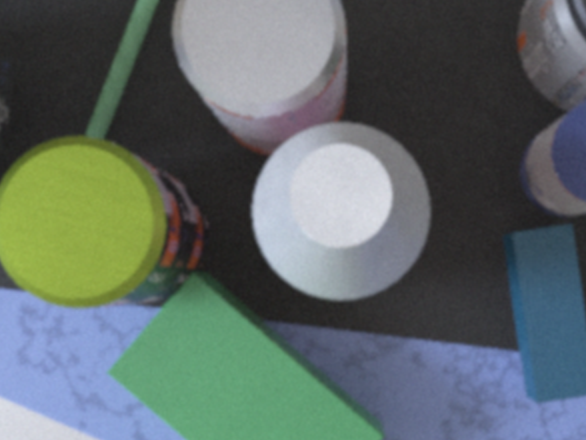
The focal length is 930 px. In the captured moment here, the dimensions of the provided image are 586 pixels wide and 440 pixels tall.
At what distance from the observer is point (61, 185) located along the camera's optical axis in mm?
363

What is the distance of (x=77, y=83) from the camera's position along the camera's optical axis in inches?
19.29

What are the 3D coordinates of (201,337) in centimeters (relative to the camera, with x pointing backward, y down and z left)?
(-43.5, 5.4, 4.2)

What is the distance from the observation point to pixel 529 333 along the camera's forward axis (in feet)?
1.45

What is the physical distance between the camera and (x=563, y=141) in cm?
38.7

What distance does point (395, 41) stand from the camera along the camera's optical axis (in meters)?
0.48

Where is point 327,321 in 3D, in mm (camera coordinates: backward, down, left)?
(-475, 52, -17)

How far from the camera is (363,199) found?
27.3cm

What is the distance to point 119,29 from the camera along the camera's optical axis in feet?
1.61

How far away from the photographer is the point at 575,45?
391mm

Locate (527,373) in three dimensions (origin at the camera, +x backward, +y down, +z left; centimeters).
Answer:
(-45.5, 7.6, -11.7)

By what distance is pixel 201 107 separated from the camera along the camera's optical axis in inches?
19.12
